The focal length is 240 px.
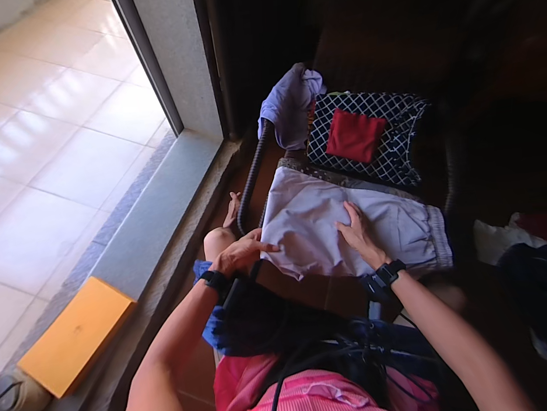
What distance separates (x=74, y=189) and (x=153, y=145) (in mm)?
385

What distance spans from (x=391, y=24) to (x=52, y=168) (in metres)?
1.538

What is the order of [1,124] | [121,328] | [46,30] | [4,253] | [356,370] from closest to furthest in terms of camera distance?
[356,370] < [121,328] < [4,253] < [1,124] < [46,30]

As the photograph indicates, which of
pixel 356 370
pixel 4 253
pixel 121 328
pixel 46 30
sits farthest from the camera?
pixel 46 30

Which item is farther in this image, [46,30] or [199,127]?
[46,30]

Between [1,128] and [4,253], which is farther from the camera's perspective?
[1,128]

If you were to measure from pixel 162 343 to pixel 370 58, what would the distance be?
3.576 ft

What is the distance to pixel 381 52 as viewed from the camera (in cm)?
88.2

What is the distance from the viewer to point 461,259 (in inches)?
45.35

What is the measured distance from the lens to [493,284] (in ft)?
3.546

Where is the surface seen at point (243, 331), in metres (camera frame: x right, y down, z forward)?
(-0.070, 0.293, 0.562)

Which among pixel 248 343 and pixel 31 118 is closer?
pixel 248 343

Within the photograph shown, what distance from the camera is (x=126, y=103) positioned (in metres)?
1.319

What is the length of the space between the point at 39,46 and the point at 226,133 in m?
1.619

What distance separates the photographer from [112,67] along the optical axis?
62.33 inches

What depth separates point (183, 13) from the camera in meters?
0.718

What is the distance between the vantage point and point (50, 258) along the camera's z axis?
97.4 cm

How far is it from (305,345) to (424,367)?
0.278 meters

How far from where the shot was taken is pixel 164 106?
1039 mm

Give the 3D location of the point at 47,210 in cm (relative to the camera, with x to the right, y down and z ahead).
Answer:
(-95.4, 2.1, 102.2)

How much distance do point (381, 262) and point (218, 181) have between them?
30.76 inches

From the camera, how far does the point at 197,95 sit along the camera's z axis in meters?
0.961

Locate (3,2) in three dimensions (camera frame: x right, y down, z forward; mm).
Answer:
(-1753, -1319, 1571)
